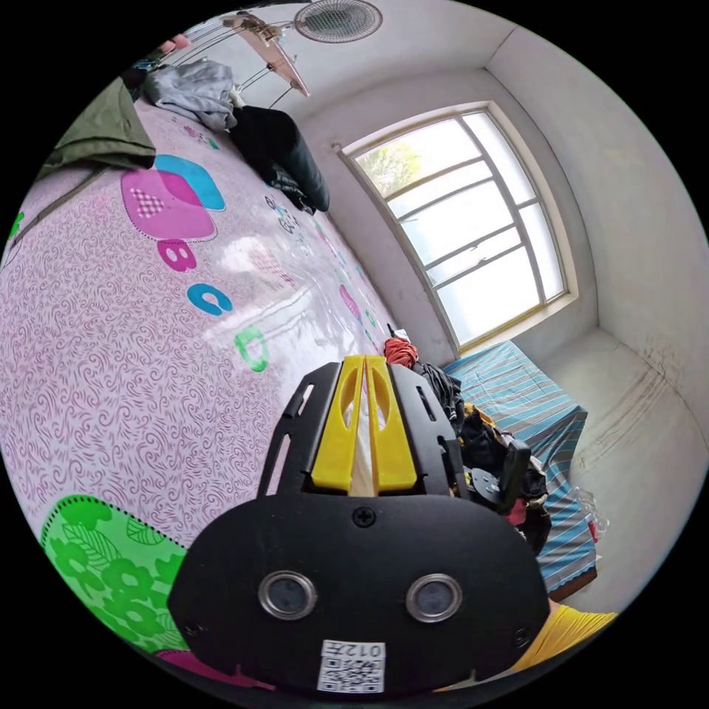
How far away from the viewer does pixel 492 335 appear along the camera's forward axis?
3.137 meters

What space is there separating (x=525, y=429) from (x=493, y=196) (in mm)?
3162

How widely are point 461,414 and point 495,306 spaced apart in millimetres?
2708

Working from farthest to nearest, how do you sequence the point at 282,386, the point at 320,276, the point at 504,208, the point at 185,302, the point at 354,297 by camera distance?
1. the point at 504,208
2. the point at 354,297
3. the point at 320,276
4. the point at 282,386
5. the point at 185,302

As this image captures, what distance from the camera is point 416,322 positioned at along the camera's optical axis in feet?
9.635

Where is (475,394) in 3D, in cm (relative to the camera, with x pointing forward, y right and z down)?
(230.3, 147.4, 42.9)

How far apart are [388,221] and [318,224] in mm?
1557

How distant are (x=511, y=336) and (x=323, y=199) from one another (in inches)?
130.25

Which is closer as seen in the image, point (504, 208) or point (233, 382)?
point (233, 382)

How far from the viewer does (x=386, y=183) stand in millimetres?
2298

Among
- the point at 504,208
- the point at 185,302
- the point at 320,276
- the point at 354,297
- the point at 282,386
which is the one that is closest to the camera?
the point at 185,302

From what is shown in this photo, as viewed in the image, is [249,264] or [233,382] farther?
[249,264]

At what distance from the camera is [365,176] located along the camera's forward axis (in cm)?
214.7

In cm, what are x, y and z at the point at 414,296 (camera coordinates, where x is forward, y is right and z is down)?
(280.0, 83.4, -89.5)

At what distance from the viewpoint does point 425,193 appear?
228.7 centimetres

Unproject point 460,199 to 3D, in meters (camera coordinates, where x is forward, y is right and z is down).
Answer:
(2.237, 1.512, -2.317)

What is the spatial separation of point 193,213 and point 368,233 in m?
2.710

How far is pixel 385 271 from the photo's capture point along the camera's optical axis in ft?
8.849

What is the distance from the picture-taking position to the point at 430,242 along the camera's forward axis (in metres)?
2.657

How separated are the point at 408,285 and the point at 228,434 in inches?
115.09

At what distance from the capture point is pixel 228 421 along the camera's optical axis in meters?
0.204

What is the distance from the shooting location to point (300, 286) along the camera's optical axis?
1.753ft
